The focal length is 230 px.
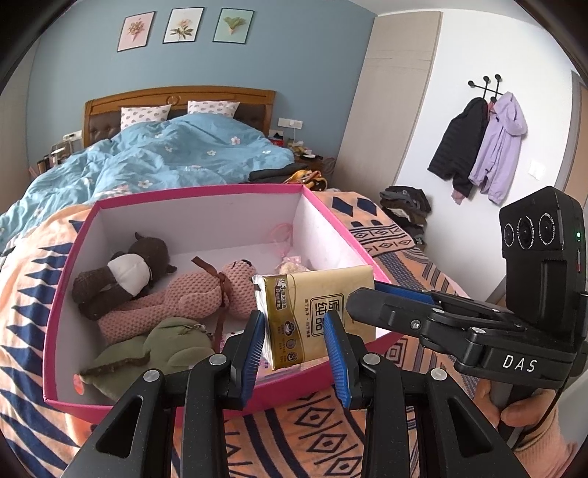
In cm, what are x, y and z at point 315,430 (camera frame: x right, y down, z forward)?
(1.9, 16.6, 17.4)

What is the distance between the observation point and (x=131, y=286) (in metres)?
0.181

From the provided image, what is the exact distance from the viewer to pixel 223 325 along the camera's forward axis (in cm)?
21.8

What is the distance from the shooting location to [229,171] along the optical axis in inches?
35.85

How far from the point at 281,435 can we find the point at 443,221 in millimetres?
1624

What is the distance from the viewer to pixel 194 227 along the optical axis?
0.932 feet

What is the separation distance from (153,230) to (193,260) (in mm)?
72

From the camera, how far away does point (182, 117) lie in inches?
49.68

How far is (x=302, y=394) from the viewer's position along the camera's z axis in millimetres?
184

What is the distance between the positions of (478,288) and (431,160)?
0.946 meters

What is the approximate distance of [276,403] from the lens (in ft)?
0.565

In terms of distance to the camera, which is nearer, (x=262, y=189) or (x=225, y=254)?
(x=262, y=189)

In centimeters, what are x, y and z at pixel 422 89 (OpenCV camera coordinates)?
(98.8, -132.4, 118.2)

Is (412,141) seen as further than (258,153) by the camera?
Yes

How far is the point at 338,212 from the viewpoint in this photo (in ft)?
1.652

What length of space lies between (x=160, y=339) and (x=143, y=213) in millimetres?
169

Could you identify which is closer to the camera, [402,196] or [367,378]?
[367,378]

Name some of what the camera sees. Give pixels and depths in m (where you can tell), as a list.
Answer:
- open pink box (63, 301)
- orange patterned blanket (312, 434): 0.170 m
- green plush (154, 349): 0.145 m
- brown plush (125, 272): 0.178 m
- gold tissue pack (312, 312): 0.122 m
- rumpled blue duvet (165, 157): 0.854 m
